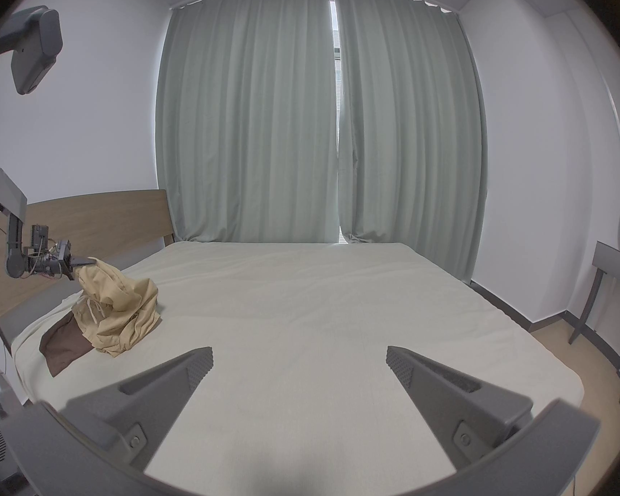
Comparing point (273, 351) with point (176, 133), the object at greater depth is point (176, 133).
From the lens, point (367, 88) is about 110.8 cm away.
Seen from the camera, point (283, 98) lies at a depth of 117.7 cm.
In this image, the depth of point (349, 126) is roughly 122.0 cm.
